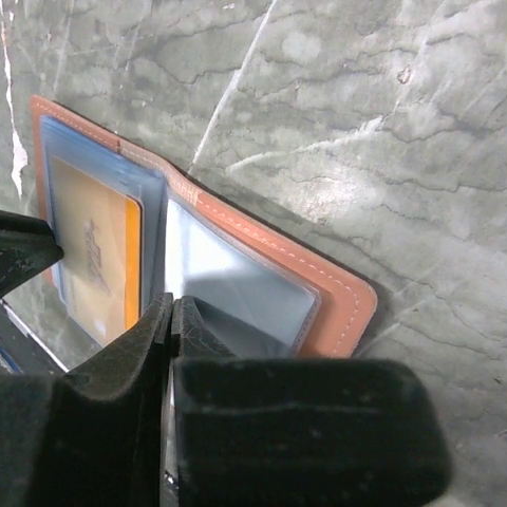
Does the wallet at [143, 232] fall outside a 1 cm radius around the gripper's fingertips? Format: JSON
=> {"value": true}
hey, is the gripper to the right of the gold credit card at [97, 221] right now? Format: JSON
=> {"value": true}
Assess: does a 2 cm forward motion of the gripper take the fingertips past the gold credit card at [97, 221]? Format: JSON
=> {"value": false}
